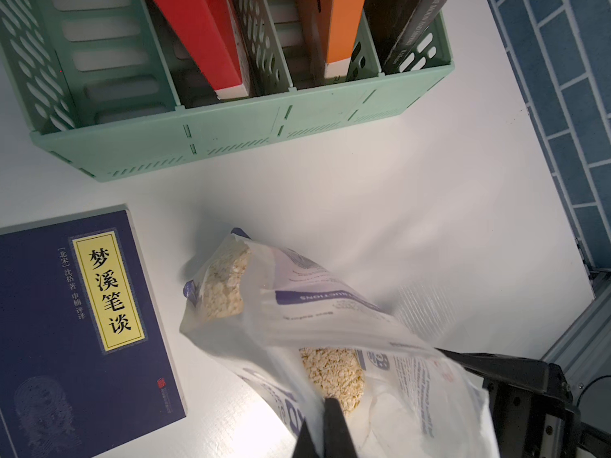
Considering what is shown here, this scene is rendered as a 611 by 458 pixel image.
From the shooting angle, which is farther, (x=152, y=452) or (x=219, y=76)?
(x=152, y=452)

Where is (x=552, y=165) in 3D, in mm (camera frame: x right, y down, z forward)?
(417, -99, 442)

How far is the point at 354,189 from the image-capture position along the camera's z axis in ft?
1.044

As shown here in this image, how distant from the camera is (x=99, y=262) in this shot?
24.6 cm

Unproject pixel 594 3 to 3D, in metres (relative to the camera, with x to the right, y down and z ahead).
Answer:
(0.366, -0.267, 0.343)

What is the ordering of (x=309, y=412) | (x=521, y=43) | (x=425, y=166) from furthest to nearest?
(x=521, y=43)
(x=425, y=166)
(x=309, y=412)

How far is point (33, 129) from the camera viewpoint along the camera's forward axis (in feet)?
0.556

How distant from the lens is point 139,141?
0.203 m

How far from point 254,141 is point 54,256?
187 mm

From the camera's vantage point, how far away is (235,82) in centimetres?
18.5

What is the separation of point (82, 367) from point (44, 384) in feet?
0.092

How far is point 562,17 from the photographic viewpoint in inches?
14.62

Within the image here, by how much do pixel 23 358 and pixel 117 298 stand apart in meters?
0.076

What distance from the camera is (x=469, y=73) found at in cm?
38.2

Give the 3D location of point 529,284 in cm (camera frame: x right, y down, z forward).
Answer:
(34.2, 7.9, 39.3)

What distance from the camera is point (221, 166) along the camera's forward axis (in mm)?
281

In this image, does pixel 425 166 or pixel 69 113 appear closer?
pixel 69 113

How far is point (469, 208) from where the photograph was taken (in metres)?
0.367

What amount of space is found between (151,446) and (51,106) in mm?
270

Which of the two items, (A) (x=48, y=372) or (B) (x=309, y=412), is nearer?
(B) (x=309, y=412)

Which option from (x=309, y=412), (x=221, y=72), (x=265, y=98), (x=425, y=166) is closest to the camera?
(x=309, y=412)

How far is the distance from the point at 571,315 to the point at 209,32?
600 mm

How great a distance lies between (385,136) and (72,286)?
33.9cm
